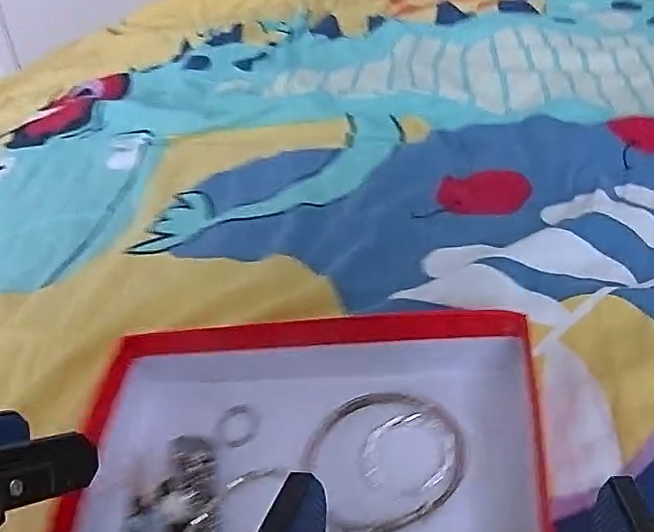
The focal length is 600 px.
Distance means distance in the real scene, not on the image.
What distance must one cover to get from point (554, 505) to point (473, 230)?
7.26 inches

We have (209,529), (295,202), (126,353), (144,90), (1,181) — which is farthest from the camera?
(144,90)

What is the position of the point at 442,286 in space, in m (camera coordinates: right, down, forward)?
(0.059, 0.010, 0.302)

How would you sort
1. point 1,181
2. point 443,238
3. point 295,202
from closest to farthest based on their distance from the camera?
point 443,238, point 295,202, point 1,181

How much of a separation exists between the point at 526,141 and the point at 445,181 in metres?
0.07

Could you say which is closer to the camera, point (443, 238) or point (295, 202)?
point (443, 238)

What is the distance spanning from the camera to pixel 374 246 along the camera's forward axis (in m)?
0.36

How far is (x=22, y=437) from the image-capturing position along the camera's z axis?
0.677ft

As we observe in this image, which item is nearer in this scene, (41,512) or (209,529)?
(209,529)

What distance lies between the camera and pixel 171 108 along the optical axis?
62.3 cm

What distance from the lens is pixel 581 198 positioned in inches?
13.53

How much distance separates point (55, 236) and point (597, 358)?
0.43m

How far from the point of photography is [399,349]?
10.57 inches

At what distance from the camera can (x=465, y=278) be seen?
298 mm

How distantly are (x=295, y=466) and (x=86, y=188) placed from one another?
0.39 metres

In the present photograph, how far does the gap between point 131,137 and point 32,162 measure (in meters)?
0.15

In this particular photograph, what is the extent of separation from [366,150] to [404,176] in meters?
0.05

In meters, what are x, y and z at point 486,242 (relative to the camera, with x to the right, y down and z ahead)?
(0.092, -0.014, 0.338)

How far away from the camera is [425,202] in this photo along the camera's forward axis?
38.4 cm

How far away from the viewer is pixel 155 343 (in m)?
0.29

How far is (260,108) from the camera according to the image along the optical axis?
1.829 feet

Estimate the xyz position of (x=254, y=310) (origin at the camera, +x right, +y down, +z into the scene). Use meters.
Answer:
(-0.041, 0.024, 0.334)
